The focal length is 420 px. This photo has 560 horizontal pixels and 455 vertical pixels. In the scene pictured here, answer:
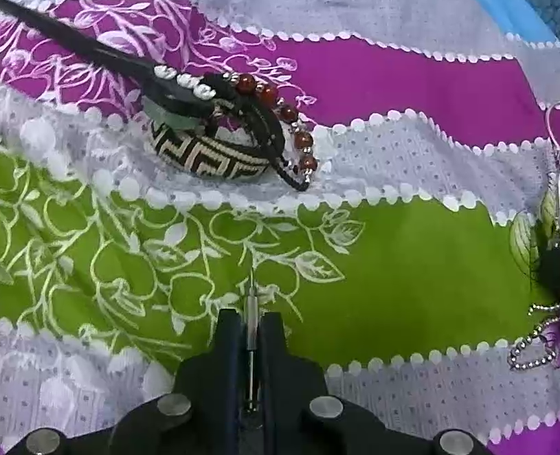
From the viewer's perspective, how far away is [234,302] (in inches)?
5.22

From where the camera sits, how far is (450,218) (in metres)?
0.164

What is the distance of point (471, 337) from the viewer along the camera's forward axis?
0.153 m

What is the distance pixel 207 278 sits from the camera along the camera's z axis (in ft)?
0.438

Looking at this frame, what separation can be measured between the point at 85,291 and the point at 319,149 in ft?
0.364

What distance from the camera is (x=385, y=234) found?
158 millimetres

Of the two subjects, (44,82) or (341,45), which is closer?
(44,82)

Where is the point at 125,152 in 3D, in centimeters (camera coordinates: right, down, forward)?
(-4.7, -2.3, 12.1)

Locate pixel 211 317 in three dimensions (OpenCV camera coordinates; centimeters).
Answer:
(-2.1, 2.8, 12.7)

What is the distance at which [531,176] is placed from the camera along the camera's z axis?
0.708ft

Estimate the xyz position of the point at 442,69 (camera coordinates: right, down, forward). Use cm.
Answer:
(10.2, -9.6, 23.6)

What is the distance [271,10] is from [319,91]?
60mm

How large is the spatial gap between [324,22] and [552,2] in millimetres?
233

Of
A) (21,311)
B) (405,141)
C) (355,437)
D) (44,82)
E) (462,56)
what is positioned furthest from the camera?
(462,56)

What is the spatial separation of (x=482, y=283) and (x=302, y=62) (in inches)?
5.20

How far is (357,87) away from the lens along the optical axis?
199mm

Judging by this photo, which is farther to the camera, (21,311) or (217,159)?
(217,159)

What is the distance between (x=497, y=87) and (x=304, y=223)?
179 millimetres

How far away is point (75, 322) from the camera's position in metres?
0.100

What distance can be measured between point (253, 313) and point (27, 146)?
0.083 meters

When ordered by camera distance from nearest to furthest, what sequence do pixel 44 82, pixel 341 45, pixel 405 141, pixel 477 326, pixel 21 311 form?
pixel 21 311 < pixel 44 82 < pixel 477 326 < pixel 405 141 < pixel 341 45

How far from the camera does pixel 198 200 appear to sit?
13.1cm

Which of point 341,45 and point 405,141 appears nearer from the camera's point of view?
point 405,141
